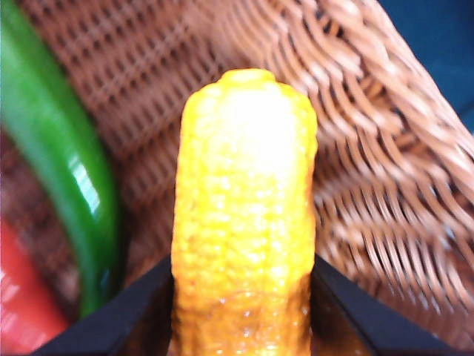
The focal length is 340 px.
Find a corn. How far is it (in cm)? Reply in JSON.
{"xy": [244, 215], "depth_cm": 8.3}
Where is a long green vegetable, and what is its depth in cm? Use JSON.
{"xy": [67, 171], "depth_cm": 11.4}
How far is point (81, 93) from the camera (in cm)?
13.5
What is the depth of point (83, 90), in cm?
13.5
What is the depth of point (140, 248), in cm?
14.4
